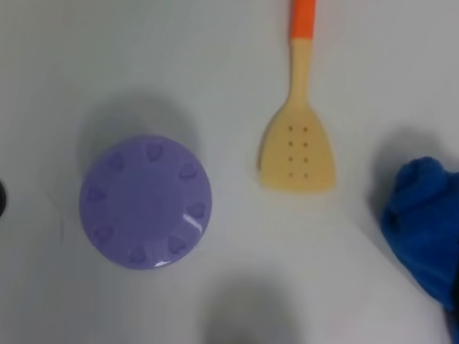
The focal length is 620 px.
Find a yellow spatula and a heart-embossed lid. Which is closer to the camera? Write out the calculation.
Yellow spatula: at (295, 154), depth: about 40.6 cm
Heart-embossed lid: at (146, 194), depth: about 33.2 cm
Compare the depths: 33.2 < 40.6
Answer: heart-embossed lid
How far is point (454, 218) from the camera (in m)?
0.354
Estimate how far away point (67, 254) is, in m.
0.402
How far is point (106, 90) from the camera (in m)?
0.416
